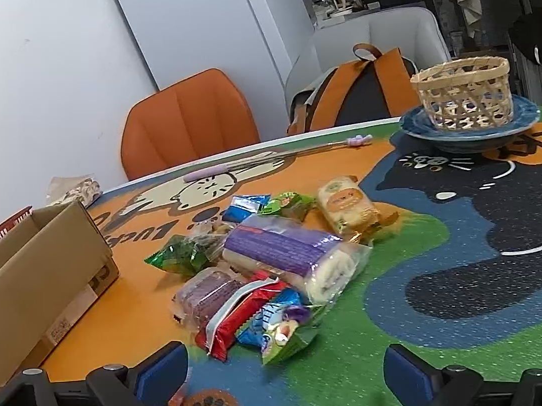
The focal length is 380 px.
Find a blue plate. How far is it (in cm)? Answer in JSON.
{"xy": [416, 122], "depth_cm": 38.1}
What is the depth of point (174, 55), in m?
1.17
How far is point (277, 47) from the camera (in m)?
1.06
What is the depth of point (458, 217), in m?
0.27
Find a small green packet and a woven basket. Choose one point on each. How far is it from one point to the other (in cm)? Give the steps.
Small green packet: pixel (288, 204), depth ≈ 32.9 cm
Woven basket: pixel (466, 93), depth ≈ 30.4 cm
Gap across the image ≈ 20.4 cm
Depth gap = 32.9 - 30.4 = 2.5 cm
Distance = √(gap across the image² + depth gap²) = √(20.4² + 2.5²) = 20.6 cm
